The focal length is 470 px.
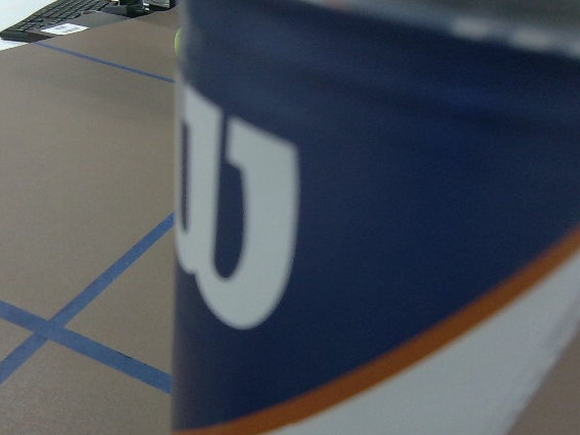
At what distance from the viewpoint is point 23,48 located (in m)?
0.636

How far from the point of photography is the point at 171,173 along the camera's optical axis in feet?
1.372

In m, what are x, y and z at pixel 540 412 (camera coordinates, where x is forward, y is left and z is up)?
(0.264, -0.139, -0.108)

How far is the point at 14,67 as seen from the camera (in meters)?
0.573

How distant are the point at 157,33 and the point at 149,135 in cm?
40.4

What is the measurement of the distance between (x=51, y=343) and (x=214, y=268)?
13.8 centimetres

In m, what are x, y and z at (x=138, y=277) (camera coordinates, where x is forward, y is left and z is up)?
(0.303, 0.098, -0.039)

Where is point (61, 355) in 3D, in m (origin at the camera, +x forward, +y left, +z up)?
(0.247, 0.121, -0.073)

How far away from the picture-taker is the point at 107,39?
2.364 ft

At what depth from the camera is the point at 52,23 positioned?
1.040 metres

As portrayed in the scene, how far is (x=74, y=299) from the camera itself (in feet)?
0.921

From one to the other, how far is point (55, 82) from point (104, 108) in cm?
9.4

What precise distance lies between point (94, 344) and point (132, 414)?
0.050 metres

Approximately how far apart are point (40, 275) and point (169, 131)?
0.235 metres

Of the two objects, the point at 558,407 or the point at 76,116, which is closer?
the point at 558,407

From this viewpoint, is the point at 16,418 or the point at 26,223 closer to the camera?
the point at 16,418

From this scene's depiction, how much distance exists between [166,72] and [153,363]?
1.572 ft

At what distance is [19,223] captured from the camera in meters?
0.331

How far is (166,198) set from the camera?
15.10 inches

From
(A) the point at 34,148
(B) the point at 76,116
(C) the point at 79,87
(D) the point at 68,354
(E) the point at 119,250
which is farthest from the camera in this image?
(C) the point at 79,87

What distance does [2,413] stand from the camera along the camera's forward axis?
0.710ft

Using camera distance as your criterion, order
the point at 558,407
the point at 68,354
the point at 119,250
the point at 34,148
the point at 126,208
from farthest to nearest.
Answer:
1. the point at 34,148
2. the point at 126,208
3. the point at 119,250
4. the point at 558,407
5. the point at 68,354

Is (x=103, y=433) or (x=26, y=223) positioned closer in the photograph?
(x=103, y=433)
